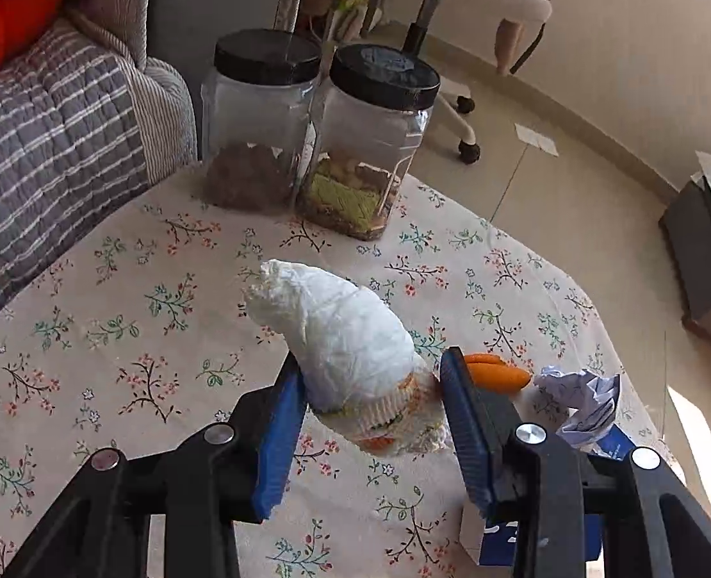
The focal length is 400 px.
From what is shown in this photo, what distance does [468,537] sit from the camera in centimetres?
22.7

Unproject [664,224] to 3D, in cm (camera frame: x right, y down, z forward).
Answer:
(114.2, -22.0, 112.1)

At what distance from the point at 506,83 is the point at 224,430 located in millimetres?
1737

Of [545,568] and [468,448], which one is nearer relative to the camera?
[545,568]

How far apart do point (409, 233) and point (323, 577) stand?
32.5 cm

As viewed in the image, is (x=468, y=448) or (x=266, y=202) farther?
(x=266, y=202)

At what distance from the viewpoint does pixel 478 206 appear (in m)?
0.909

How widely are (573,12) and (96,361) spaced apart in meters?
1.748

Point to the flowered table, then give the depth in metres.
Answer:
(127,352), 0.263 metres

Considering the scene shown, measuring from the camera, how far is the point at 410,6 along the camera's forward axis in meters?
1.411

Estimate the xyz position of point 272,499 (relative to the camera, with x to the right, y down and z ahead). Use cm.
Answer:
(-1.8, 4.5, 7.5)

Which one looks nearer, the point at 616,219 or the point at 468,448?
the point at 468,448

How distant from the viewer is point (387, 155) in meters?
0.324

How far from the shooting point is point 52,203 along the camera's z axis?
262 millimetres

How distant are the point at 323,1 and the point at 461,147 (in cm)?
54.6

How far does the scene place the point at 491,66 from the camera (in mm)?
1403

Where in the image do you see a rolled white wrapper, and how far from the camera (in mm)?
(348, 339), 108 mm

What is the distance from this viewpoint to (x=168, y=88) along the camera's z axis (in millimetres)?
311

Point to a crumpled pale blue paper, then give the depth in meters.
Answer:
[582,403], 0.264 meters

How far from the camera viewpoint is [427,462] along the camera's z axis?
0.271 meters
